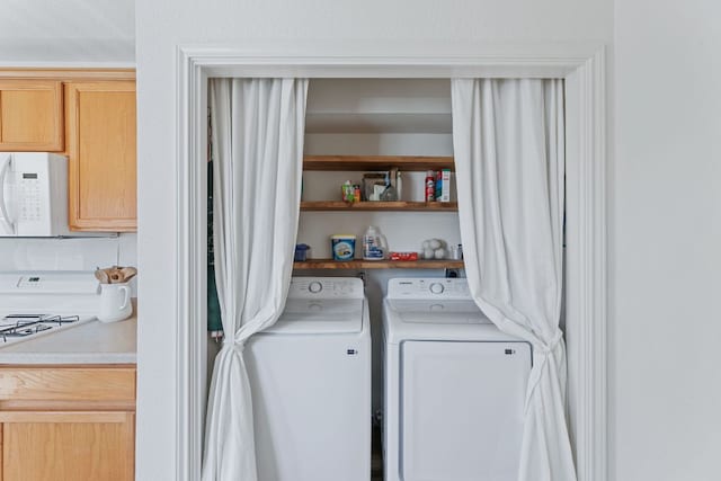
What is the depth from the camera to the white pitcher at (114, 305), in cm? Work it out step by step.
Edges: (114, 283), (114, 322)
True span parallel to the image plane ≈ 21.5 cm
Span in pixels = 322 − 283 = 39 px
Focal length ≈ 390 px
Distance from the camera = focal length × true span / span in pixels = 390 × 21.5 / 39 = 215.0 cm
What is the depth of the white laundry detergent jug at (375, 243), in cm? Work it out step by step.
Edges: (374, 225), (374, 260)
True span parallel to the image plane ≈ 21.0 cm
Span in pixels = 260 − 225 = 35 px
Distance from the camera = focal length × true span / span in pixels = 390 × 21.0 / 35 = 234.0 cm
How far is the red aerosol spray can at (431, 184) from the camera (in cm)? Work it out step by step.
Edges: (430, 170), (430, 201)
True span parallel to the image plane ≈ 18.7 cm
Span in pixels = 201 − 170 = 31 px
Distance from the camera = focal length × true span / span in pixels = 390 × 18.7 / 31 = 235.3 cm
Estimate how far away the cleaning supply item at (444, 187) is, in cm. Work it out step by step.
Edges: (444, 169), (442, 202)
True span parallel to the image plane ≈ 19.1 cm
Span in pixels = √((444 − 442)² + (202 − 169)²) = 33 px
Distance from the camera = focal length × true span / span in pixels = 390 × 19.1 / 33 = 225.7 cm
